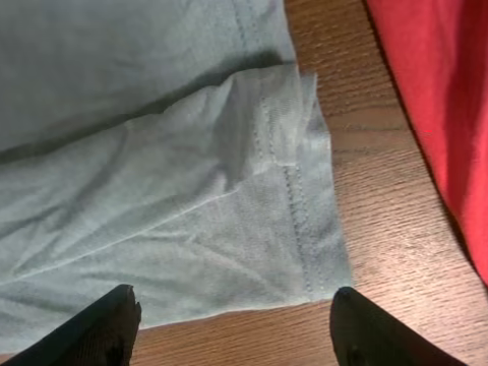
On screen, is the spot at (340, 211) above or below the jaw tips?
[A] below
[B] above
B
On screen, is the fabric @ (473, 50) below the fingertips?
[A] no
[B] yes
A
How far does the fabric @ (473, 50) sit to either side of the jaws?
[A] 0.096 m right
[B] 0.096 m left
A
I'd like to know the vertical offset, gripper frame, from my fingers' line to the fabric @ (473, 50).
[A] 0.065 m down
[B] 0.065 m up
B
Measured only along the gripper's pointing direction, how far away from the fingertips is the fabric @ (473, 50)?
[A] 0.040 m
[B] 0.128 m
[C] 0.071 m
C
